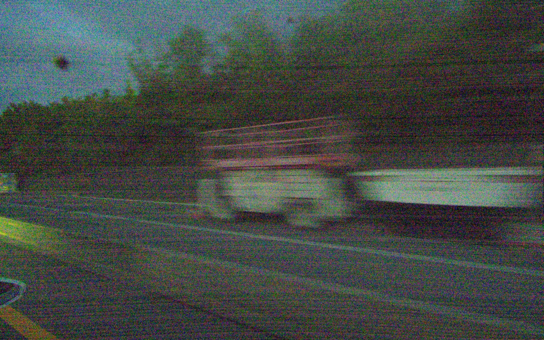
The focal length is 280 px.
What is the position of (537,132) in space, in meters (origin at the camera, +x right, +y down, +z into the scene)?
(9.01, -1.41, 9.45)

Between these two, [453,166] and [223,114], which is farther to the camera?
[223,114]

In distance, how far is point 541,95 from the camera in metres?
8.68

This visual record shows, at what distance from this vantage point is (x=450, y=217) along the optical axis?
20.4 feet

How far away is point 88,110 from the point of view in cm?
3987

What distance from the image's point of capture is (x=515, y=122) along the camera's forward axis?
9.60 m

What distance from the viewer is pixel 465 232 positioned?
605cm

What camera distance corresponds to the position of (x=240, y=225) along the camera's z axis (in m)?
8.54

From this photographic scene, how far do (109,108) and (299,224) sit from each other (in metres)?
29.3

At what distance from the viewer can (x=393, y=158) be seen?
8.99 metres

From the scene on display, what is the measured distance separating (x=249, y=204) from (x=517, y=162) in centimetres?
744

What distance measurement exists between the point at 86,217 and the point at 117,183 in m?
7.84

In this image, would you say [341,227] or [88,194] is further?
[88,194]

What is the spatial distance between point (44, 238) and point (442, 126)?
12200 mm

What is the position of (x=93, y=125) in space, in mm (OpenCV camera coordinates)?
(-20312, -5443, 31492)

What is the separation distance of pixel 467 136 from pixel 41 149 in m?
35.3

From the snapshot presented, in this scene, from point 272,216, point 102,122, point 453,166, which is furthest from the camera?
point 102,122

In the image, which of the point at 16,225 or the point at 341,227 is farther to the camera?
the point at 341,227

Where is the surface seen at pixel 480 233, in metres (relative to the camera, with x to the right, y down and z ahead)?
(4.39, 1.17, 5.87)

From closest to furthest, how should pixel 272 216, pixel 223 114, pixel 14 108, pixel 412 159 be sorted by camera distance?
pixel 412 159 < pixel 272 216 < pixel 223 114 < pixel 14 108

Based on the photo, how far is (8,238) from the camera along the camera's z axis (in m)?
6.79

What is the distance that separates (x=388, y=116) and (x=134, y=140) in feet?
59.6

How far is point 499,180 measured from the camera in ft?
18.4
